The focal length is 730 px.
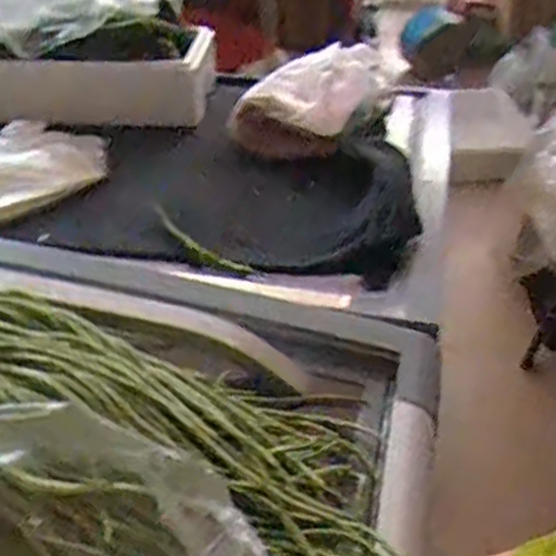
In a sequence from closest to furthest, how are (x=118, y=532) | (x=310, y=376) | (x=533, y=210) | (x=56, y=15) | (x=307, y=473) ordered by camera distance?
1. (x=118, y=532)
2. (x=307, y=473)
3. (x=310, y=376)
4. (x=56, y=15)
5. (x=533, y=210)

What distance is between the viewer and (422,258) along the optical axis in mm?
984

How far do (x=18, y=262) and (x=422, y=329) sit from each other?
449 mm

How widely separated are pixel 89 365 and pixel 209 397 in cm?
10.8

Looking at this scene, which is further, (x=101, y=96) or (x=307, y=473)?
(x=101, y=96)

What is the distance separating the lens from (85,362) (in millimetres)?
619

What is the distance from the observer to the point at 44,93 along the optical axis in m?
1.250

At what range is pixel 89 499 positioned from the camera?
0.533 m

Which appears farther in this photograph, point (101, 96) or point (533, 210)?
point (533, 210)

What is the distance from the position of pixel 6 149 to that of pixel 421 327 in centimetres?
65.7

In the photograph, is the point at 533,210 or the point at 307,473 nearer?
the point at 307,473

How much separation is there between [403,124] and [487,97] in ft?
5.310

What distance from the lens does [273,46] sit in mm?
2168

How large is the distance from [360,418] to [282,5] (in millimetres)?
1627

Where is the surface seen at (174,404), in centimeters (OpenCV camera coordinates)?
(-8.9, 10.8, 61.8)

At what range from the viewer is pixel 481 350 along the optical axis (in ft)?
7.013

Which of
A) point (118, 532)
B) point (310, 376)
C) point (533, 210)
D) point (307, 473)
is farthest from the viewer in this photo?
point (533, 210)

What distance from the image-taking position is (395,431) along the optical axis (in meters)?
0.705

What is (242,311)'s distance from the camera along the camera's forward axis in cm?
77.3

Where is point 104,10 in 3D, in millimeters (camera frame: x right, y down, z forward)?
(-291, -446, 1236)

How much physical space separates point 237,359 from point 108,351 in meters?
0.135

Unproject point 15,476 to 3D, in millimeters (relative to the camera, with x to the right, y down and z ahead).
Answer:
(-195, 148, 530)

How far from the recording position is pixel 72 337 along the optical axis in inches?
25.87
